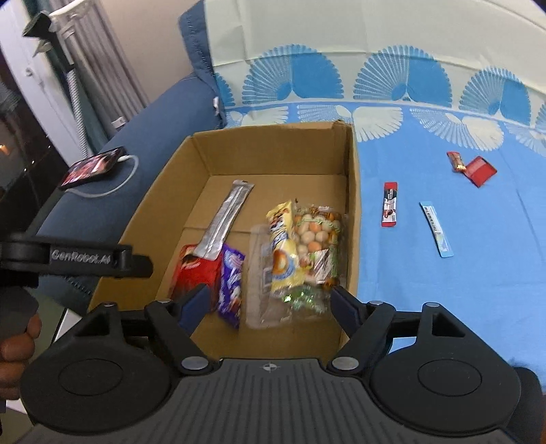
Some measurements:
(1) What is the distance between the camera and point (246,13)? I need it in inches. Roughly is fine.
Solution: The camera depth at point (246,13) is 18 inches.
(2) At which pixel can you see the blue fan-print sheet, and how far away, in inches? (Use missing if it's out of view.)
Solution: (443,290), 11 inches
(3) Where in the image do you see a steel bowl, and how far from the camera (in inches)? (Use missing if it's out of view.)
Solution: missing
